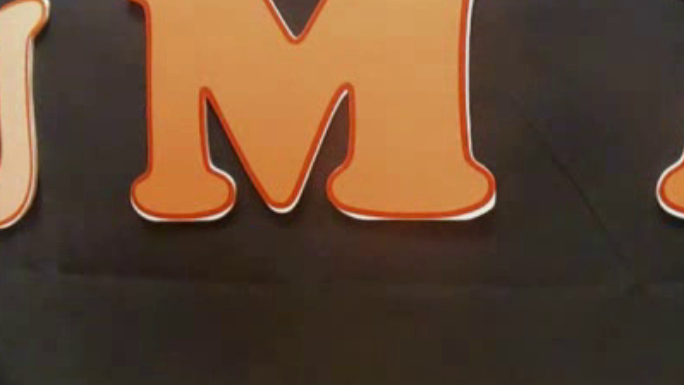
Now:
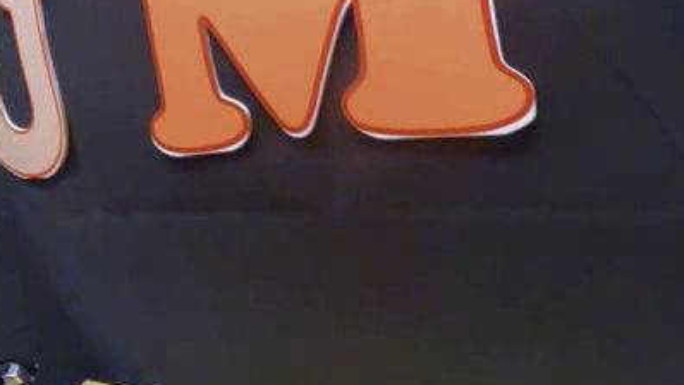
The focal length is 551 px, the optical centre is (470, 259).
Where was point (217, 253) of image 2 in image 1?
[177, 317]
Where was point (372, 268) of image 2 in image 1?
[330, 337]
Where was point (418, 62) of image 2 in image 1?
[400, 152]
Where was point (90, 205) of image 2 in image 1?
[45, 261]
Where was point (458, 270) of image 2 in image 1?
[410, 340]
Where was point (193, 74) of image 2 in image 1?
[186, 142]
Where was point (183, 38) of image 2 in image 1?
[181, 106]
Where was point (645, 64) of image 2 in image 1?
[584, 162]
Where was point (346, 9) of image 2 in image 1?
[342, 99]
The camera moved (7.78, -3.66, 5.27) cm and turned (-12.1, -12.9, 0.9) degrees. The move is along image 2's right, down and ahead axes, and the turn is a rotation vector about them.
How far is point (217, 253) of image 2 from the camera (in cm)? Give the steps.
Same point in image 1: (177, 317)
Lens distortion: too large to triangulate
Depth ≈ 53.2 cm
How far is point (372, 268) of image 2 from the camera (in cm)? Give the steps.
Same point in image 1: (330, 337)
Lens distortion: too large to triangulate
Depth ≈ 51.8 cm
